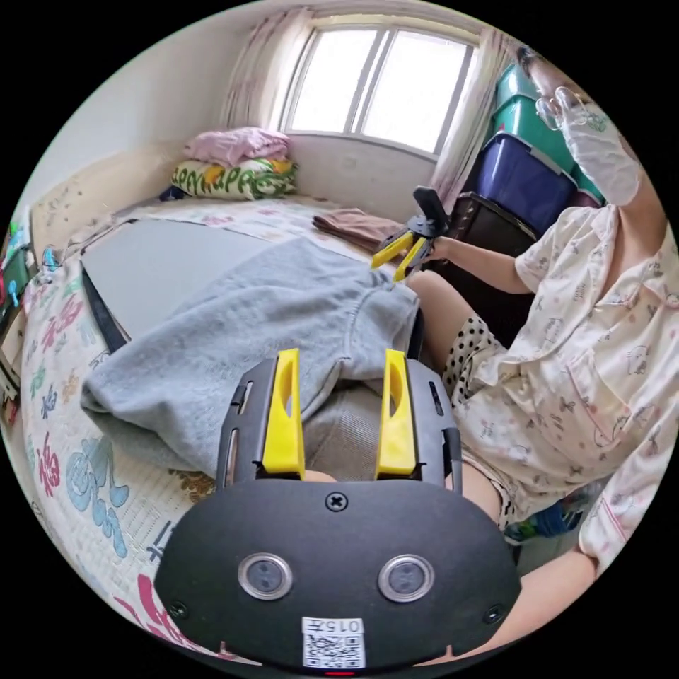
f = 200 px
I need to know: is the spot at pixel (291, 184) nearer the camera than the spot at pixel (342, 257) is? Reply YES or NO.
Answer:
NO.
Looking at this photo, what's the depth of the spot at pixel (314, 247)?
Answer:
Approximately 569 millimetres.
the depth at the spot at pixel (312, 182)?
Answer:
Approximately 1375 millimetres.
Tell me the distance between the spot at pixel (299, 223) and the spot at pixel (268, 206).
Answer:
Approximately 459 millimetres.
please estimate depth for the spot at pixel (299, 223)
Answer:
Approximately 823 millimetres.
